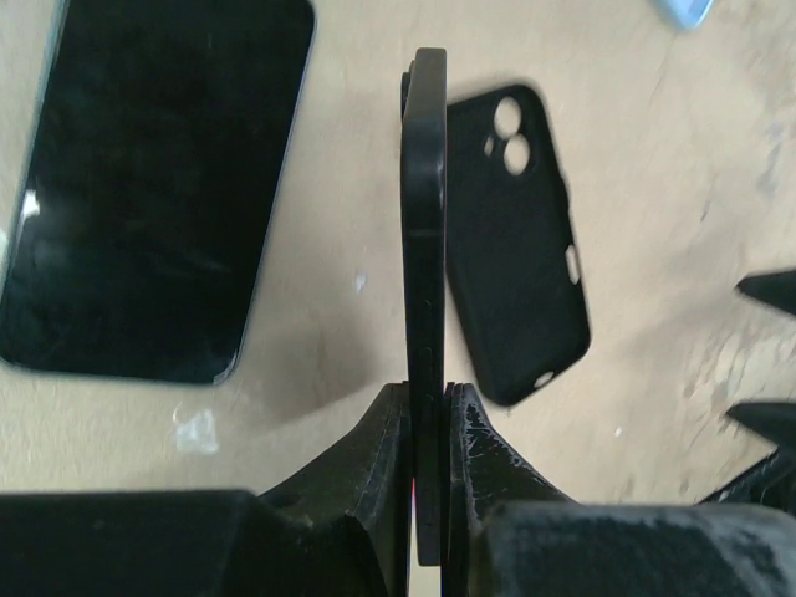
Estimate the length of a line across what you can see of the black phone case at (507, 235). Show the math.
Physical span ≈ 15.5 cm
Endpoints: (483, 93), (534, 390)
Apparent span = sqrt((534 - 483)^2 + (390 - 93)^2) = 301 px
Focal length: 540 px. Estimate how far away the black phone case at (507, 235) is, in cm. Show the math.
Distance from the camera = focal length * physical span / apparent span = 540 * 15.5 / 301 = 27.8 cm
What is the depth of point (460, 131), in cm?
24.0
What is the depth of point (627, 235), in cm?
32.1
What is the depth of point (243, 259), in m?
0.19
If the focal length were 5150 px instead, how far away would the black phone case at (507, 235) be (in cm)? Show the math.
Distance from the camera = focal length * physical span / apparent span = 5150 * 15.5 / 301 = 265.2 cm
